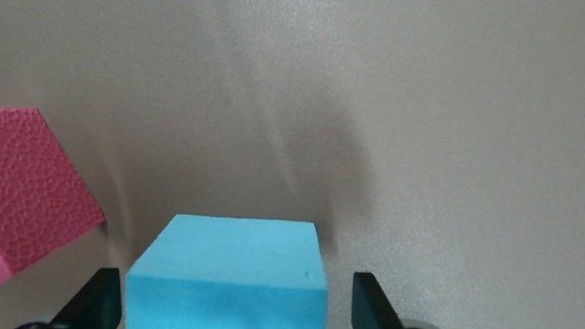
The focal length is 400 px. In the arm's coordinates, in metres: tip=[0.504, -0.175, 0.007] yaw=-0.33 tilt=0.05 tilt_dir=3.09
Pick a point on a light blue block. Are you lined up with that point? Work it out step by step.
Light blue block: at (225, 293)
Going straight down, the gripper lands at: (237, 292)
Error right in the image ≈ 0.002 m
Error up in the image ≈ 0.022 m
Image right, in the arm's axes = (cos(yaw), sin(yaw)) = (cos(-0.33), sin(-0.33)) = (0.946, -0.324)
Image up, in the arm's axes = (-sin(yaw), cos(yaw)) = (0.324, 0.946)
Move = error right * image right + error up * image up = 0.002 * (0.946, -0.324) + 0.022 * (0.324, 0.946) = (0.009, 0.020) m
New position = tip + move = (0.504, -0.175) + (0.009, 0.020) = (0.513, -0.155) m
Distance to move = sqrt(0.009^2 + 0.020^2) = 0.022 m
Lined up (within 0.02 m)? 0.022 >= 0.02, so no
